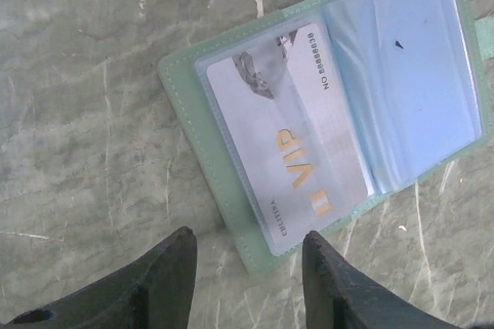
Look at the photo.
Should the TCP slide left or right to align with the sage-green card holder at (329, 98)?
The answer is right.
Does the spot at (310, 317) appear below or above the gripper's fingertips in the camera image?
In the camera image, the spot at (310, 317) is below the gripper's fingertips.
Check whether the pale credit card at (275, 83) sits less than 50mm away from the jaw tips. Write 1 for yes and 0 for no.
0
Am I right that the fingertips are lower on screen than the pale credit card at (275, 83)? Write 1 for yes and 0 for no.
1.
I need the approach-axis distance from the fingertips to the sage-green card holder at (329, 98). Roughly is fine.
Around 3in to go.
